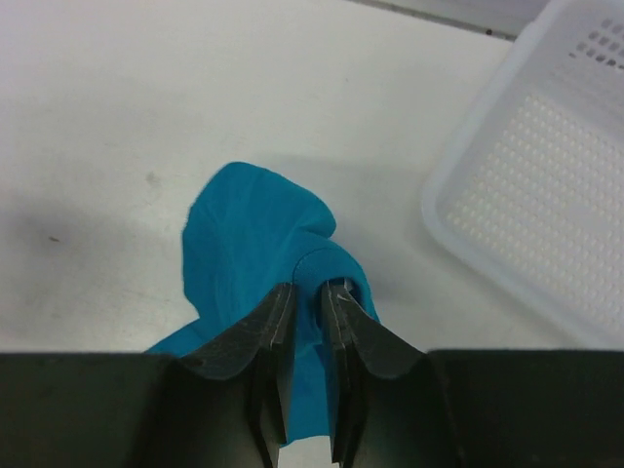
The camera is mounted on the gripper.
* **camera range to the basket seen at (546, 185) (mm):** 410
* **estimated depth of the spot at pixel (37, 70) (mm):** 442
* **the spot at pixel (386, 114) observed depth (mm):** 425
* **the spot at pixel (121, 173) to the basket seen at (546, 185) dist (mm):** 467
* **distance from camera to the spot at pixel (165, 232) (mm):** 420
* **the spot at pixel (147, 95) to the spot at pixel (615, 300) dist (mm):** 556
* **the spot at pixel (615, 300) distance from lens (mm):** 398
